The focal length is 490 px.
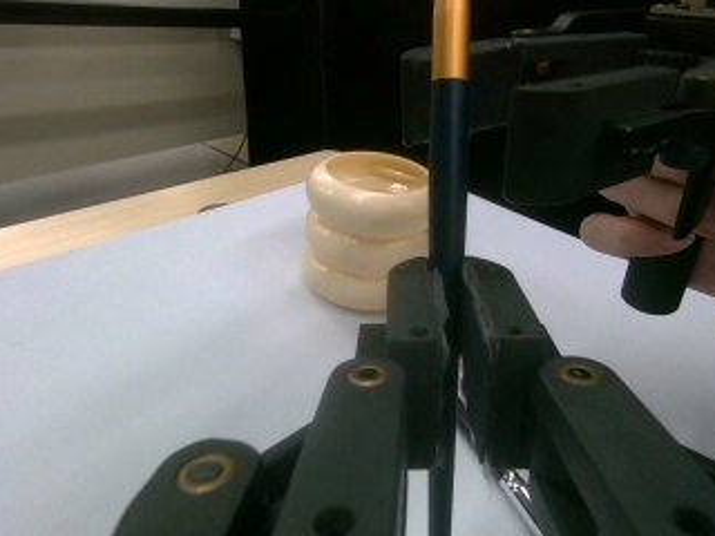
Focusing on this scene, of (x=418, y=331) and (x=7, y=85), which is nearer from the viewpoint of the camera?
(x=418, y=331)

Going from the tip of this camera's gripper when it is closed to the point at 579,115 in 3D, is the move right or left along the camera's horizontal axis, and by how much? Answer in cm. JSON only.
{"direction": "right", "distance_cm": 2.4}

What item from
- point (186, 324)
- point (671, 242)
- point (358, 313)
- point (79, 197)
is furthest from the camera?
point (79, 197)

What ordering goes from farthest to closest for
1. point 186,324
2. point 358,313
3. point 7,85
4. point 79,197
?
point 79,197
point 7,85
point 358,313
point 186,324

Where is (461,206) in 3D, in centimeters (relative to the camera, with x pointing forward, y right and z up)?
(8.7, 1.9, 1.1)

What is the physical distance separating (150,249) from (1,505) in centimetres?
22.5

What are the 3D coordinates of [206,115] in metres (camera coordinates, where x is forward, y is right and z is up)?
(1.755, -0.526, 0.539)

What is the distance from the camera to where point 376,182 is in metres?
0.397

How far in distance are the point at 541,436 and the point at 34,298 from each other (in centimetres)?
37.9

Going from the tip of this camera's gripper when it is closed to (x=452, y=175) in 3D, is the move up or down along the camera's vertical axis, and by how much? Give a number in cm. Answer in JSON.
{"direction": "up", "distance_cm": 2.4}

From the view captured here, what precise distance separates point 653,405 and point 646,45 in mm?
266

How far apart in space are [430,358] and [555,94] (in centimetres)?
5.8

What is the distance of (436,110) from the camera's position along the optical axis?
8.5 cm

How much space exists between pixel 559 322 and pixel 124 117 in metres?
1.526

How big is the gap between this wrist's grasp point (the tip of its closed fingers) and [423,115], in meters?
0.050

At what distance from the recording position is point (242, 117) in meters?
1.876

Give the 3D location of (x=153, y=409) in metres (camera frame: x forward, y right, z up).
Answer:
(0.285, -0.115, -0.080)

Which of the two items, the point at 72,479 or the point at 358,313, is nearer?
the point at 72,479

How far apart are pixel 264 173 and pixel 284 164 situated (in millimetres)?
42

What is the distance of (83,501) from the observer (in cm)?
23.7

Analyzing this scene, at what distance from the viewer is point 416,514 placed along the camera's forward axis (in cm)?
23.3

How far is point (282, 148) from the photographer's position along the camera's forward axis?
1.538 metres

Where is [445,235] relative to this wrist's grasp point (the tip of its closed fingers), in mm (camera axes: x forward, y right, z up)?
(-24, -3, 14)

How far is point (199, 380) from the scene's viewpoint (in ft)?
1.002

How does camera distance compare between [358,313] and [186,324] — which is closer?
[186,324]

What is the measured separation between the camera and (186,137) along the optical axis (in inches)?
68.08

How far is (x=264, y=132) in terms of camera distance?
1.479 m
